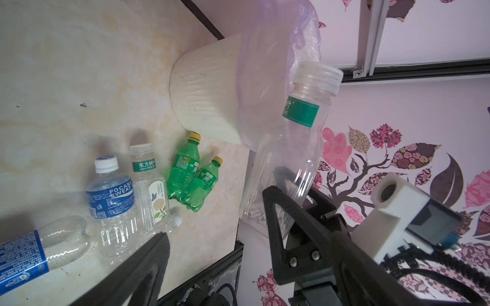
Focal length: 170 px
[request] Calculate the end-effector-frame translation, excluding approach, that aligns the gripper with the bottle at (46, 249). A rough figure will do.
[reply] To center the bottle at (46, 249) on the tool axis, the gripper moves 26 cm left and 13 cm down.
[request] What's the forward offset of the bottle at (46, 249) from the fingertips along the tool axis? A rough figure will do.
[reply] For the fingertips to be even with the bottle at (46, 249), the arm must advance 9 cm.
